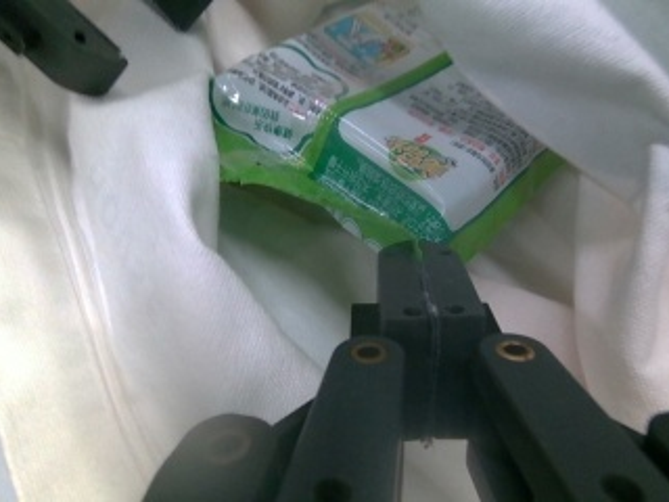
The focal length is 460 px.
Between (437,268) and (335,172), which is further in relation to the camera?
(335,172)

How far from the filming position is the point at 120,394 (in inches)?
5.29

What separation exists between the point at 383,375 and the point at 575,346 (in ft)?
0.329

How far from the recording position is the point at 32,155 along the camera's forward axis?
0.567 ft

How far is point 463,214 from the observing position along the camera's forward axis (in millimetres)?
133

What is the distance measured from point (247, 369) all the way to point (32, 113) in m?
0.149

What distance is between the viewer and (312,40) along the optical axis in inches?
6.55

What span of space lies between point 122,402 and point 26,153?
0.100m

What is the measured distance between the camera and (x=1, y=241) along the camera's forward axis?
152mm

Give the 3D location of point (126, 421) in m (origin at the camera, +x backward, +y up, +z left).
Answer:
(-0.131, -0.047, 0.057)

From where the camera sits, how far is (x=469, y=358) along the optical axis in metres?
0.074

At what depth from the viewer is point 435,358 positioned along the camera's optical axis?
0.075 metres

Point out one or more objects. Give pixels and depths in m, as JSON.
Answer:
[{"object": "packet", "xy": [391, 126], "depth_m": 0.141}]

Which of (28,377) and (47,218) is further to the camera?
(47,218)

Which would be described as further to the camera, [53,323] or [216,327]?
[53,323]

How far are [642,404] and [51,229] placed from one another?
0.191 metres

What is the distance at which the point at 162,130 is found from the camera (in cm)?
13.4

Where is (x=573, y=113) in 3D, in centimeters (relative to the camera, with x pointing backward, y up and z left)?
(-11.3, 3.6, -6.2)
